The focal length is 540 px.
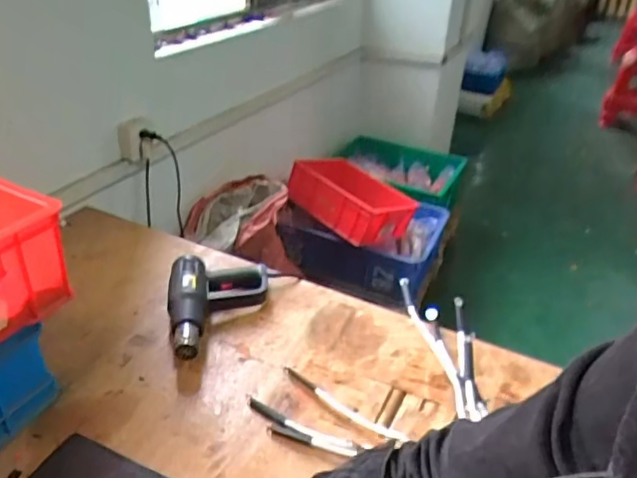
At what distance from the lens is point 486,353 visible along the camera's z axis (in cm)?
91.7

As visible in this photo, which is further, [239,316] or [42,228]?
[239,316]

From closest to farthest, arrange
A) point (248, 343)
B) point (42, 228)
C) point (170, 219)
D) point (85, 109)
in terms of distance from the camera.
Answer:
1. point (42, 228)
2. point (248, 343)
3. point (85, 109)
4. point (170, 219)

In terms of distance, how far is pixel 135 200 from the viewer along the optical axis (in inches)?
51.61

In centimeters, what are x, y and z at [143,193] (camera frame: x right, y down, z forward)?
(-45.2, -11.9, 137.2)

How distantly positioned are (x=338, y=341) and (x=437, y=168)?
2090 mm

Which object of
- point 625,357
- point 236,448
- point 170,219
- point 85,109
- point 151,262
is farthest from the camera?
point 170,219

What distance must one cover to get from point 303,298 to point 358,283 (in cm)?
98.4

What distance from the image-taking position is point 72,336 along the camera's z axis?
89.2cm

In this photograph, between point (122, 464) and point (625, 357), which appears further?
point (122, 464)

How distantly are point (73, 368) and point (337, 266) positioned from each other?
47.15 inches

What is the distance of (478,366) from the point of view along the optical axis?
2.945ft

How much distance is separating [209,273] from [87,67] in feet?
1.817

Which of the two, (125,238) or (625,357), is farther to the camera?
(125,238)

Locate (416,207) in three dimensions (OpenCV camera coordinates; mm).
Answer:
(383, -124, 2134)

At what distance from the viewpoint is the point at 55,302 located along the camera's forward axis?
68.1 centimetres

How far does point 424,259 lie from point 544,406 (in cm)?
180.5

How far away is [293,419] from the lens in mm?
763

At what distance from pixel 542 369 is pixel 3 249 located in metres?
0.806

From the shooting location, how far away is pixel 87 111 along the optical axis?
1.187 metres

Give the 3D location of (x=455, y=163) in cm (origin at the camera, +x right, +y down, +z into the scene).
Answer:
(71.7, -39.4, 287.7)

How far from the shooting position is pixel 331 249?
1949 millimetres

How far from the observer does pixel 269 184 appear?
1.859 m
